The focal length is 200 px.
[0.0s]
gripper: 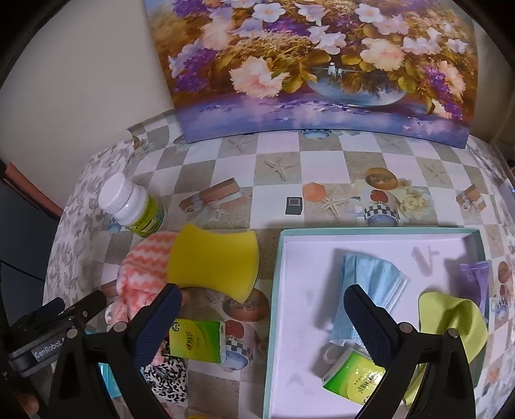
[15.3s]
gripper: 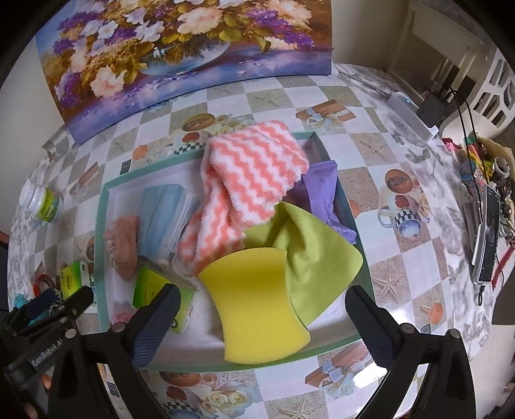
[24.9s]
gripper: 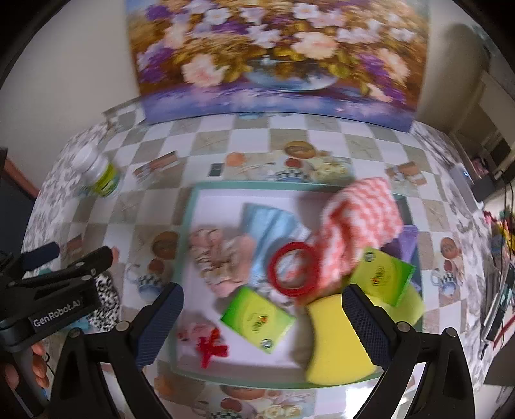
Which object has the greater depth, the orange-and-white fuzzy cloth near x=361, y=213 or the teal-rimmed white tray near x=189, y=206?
teal-rimmed white tray
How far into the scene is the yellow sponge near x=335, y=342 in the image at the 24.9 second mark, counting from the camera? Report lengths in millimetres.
158
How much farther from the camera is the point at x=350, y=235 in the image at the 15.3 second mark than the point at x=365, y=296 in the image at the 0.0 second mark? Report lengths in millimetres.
87
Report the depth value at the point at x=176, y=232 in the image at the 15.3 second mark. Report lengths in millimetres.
192
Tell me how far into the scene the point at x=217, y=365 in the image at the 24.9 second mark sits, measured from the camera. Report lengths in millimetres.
183
